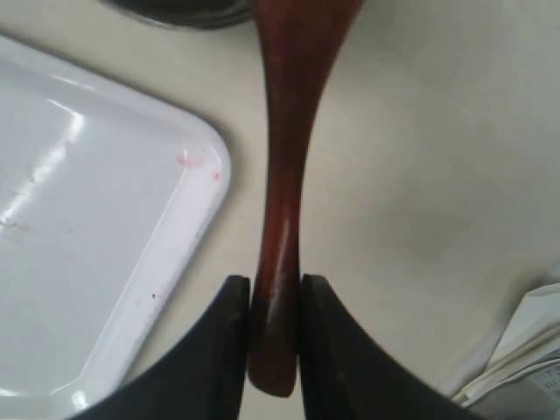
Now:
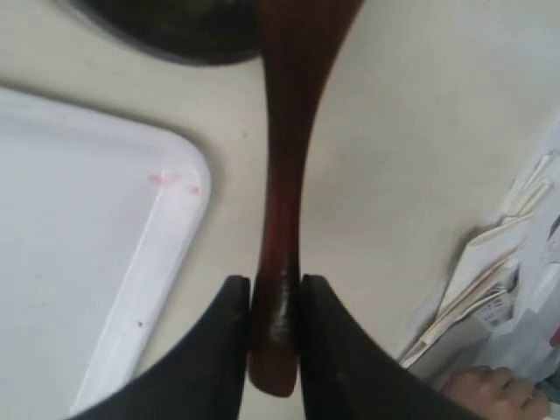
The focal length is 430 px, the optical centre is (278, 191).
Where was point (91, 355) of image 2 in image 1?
[107, 317]
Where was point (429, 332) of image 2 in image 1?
[473, 385]
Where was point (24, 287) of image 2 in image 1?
[54, 239]
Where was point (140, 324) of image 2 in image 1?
[153, 296]
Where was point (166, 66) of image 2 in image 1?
[199, 56]
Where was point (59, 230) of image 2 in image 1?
[89, 192]
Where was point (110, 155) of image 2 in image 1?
[140, 131]
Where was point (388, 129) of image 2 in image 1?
[432, 149]
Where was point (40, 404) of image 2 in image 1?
[57, 353]
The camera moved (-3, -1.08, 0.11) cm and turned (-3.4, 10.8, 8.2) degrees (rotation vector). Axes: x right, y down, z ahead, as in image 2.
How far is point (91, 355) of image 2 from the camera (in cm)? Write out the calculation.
Match in image 1: (107, 317)
Lens distortion: small
With the camera's turn undone = (107, 317) rotated by (3.4, -10.8, -8.2) degrees = (29, 331)
Shift in x = 29 - 91 = -62 px
Pixels from centre = 29 - 278 = -249 px
Depth = (focal length * move right - pixels from centre * move ahead) / shift = (430 * (-3) - (-249) * 0.11) / (-62) = (-1290 - (-27.39)) / (-62) = -1262.61 / (-62) = 20.4 cm
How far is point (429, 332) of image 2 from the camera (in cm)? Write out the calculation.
Match in image 1: (473, 385)
Lens distortion: small
With the camera's turn undone = (473, 385) rotated by (3.4, -10.8, -8.2) degrees = (400, 322)
Shift in x = 400 - 429 = -29 px
Pixels from centre = 400 - 278 = 122 px
Depth = (focal length * move right - pixels from centre * move ahead) / shift = (430 * (-3) - 122 * 0.11) / (-29) = (-1290 - 13.42) / (-29) = -1303.42 / (-29) = 44.9 cm
